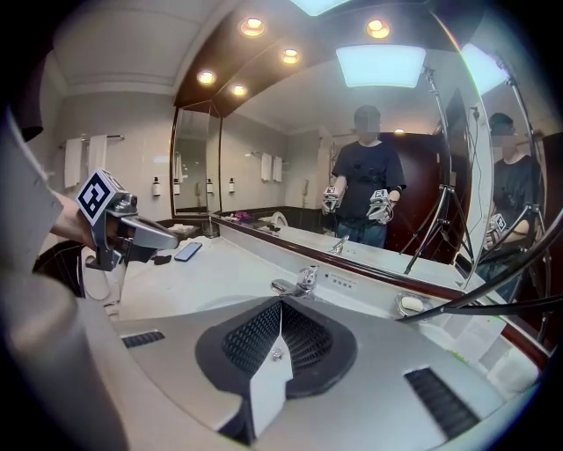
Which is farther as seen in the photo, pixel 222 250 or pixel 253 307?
pixel 222 250

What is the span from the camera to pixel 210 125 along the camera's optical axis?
1.077 m

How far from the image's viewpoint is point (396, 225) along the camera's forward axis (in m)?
1.110

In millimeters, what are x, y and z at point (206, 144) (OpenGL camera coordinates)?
(-799, 863, -1101)

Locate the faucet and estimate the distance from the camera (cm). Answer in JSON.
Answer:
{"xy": [303, 281], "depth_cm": 33.9}

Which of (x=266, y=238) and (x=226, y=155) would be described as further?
(x=226, y=155)

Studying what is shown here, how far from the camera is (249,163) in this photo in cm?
154.2

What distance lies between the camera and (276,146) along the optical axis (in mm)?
1782

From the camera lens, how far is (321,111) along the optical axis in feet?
4.317

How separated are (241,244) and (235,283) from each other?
0.314 meters

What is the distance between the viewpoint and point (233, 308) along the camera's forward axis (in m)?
0.078

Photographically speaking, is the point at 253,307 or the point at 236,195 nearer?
the point at 253,307

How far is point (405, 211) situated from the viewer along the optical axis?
41.09 inches

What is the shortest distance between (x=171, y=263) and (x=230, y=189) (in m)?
1.118

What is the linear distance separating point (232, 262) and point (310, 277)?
0.405m

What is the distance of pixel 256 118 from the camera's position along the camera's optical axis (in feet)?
4.651

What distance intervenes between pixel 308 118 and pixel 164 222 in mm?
2097

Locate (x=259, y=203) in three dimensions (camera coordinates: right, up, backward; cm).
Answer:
(-35.6, 35.5, -181.1)
